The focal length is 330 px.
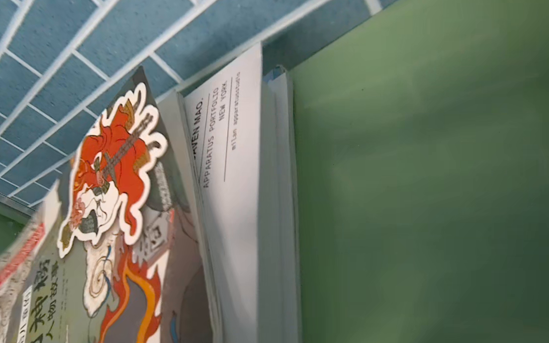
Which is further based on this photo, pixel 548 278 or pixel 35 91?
pixel 35 91

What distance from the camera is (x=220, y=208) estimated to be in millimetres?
145

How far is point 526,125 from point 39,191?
649mm

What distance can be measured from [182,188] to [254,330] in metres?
0.072

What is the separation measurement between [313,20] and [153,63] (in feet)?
0.434

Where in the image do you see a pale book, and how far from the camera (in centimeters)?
(281, 260), 13.9 centimeters

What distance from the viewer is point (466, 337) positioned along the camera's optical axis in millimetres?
109

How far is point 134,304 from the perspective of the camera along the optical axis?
0.429 feet

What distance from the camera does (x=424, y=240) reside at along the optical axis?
0.131 meters

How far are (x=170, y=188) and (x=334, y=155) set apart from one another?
0.083 metres

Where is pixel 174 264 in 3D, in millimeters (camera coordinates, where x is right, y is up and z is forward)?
(-41, -36, 129)

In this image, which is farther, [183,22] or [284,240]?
[183,22]

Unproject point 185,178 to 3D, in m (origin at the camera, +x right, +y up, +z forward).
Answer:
(-0.044, -0.004, 0.157)

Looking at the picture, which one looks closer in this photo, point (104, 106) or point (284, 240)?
point (284, 240)

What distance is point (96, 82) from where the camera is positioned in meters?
0.299

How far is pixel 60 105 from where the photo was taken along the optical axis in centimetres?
33.2

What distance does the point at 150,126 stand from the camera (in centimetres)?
18.0

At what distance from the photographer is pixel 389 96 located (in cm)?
17.7
